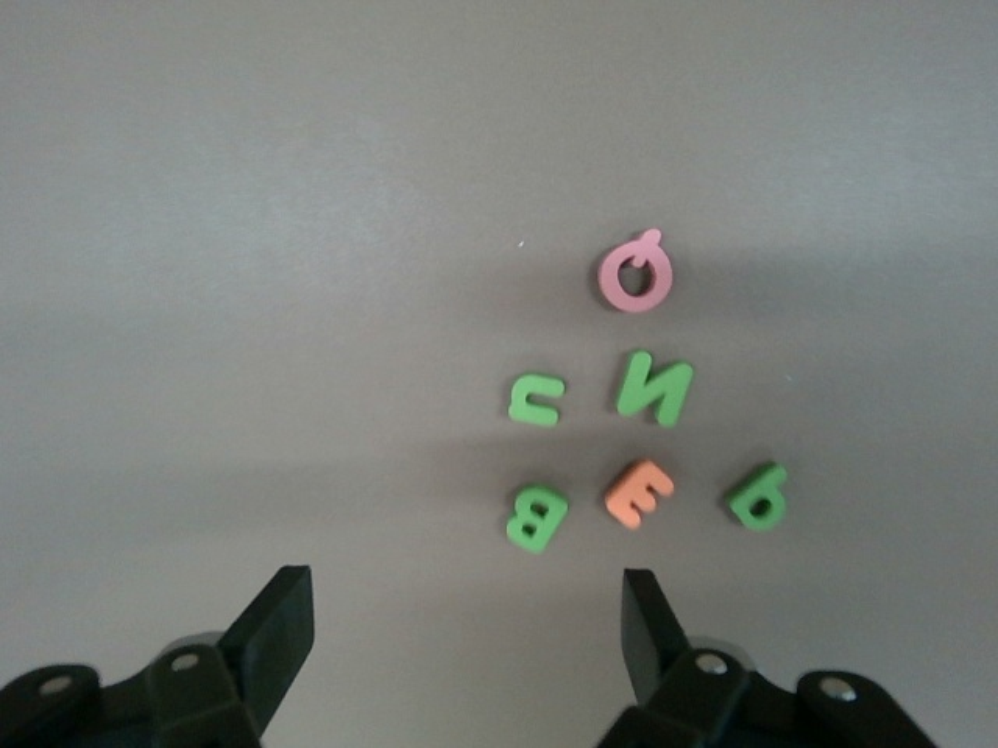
Which direction in the picture, left or right, would the small green letter at (x=757, y=502) travel if it were pushed directly away from the gripper?
1: left
2: right
2: right

Which side should I shove the small green letter at (x=757, y=502) from, right or left, so it slides out of the frame across the more distant side edge?
1: left
2: right
2: right

